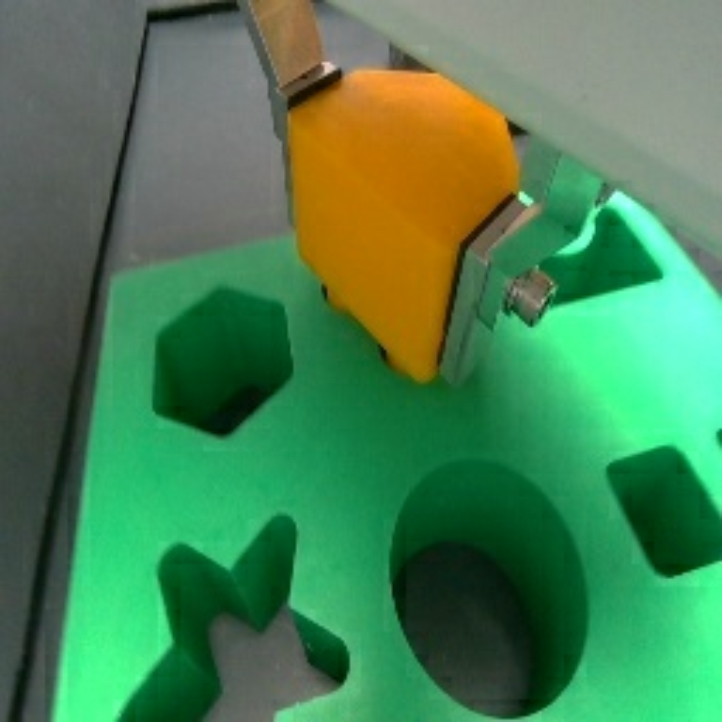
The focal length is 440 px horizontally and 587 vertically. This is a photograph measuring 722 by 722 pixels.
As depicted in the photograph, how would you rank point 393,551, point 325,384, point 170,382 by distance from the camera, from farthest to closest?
point 170,382 → point 325,384 → point 393,551

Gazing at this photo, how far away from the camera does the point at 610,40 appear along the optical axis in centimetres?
7.9

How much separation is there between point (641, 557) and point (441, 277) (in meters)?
0.09

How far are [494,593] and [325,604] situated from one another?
7.7cm

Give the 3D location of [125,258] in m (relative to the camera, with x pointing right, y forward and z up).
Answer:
(-0.133, 0.257, 0.047)

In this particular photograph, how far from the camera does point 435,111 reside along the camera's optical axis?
7.12 inches

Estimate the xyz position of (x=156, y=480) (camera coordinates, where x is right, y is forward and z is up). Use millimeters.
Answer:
(-60, 134, -27)

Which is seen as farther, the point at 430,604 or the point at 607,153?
the point at 430,604

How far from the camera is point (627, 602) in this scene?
11.6 centimetres

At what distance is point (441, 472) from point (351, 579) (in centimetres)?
3.8

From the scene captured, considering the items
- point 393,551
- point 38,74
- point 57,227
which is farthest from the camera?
point 38,74

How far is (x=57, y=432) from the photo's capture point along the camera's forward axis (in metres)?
0.19

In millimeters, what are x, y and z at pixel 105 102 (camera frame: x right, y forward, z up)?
(-173, 307, 138)

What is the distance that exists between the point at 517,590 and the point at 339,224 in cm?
12.5

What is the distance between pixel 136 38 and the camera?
1.231 feet

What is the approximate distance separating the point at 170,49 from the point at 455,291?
362mm

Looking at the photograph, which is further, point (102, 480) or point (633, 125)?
point (102, 480)

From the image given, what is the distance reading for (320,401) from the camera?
5.80 inches

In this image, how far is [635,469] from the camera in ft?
0.47

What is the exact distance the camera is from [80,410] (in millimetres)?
204

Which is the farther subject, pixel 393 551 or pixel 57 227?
pixel 57 227

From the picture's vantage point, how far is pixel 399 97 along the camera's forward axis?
0.18 m

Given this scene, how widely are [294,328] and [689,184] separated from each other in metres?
0.12
